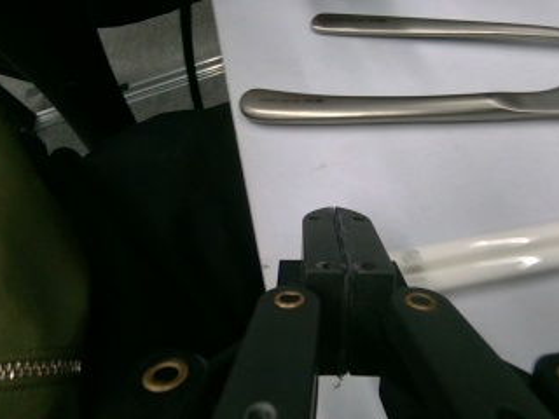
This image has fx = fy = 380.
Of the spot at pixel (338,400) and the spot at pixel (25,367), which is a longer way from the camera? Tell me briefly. The farther one is the spot at pixel (25,367).
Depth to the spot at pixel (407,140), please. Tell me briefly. The camera is 148 millimetres from the spot at pixel (407,140).
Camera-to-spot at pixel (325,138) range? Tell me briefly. 158 millimetres from the camera.
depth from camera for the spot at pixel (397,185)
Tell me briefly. Maybe 140 millimetres.
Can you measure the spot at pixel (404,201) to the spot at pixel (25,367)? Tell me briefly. Best guess: 155 millimetres.
